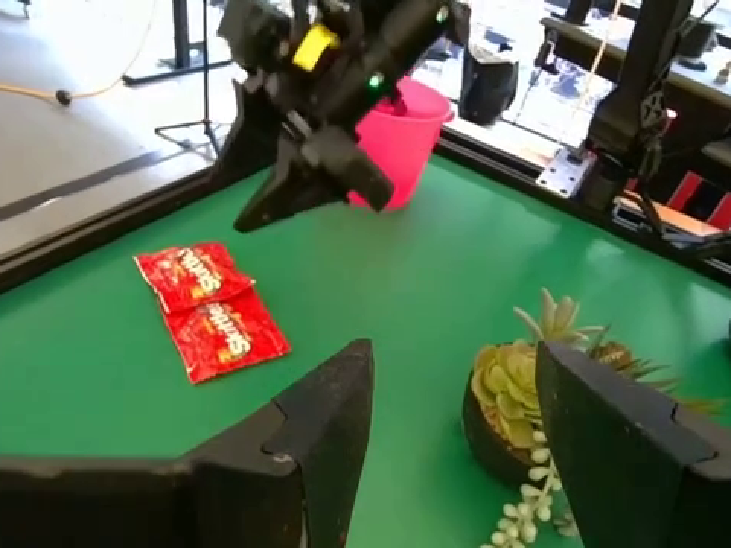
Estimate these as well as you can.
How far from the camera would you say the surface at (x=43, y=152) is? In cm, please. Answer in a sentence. Seen from the camera, the surface at (x=43, y=152) lies at a depth of 200.5 cm.
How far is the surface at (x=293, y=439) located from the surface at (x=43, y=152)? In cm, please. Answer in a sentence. The surface at (x=293, y=439) and the surface at (x=43, y=152) are 236.1 cm apart.
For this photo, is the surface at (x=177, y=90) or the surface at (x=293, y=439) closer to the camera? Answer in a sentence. Comparing the surface at (x=177, y=90) and the surface at (x=293, y=439), the smaller distance from the camera belongs to the surface at (x=293, y=439).
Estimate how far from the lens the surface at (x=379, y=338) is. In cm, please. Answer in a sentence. The surface at (x=379, y=338) is at a depth of 41.2 cm.
